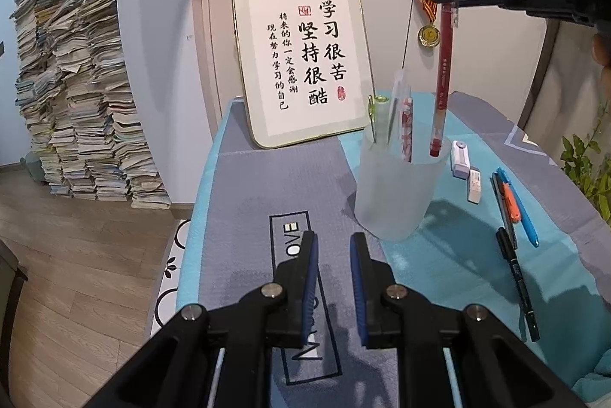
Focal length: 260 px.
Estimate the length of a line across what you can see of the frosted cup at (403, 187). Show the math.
Actual size ~ 6.7 cm
Edges: (357, 181), (433, 192)
Size in the image = sqrt((433 - 357)**2 + (192 - 181)**2) = 77 px
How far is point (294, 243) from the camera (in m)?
0.233
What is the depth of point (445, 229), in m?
0.256
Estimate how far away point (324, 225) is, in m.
0.253
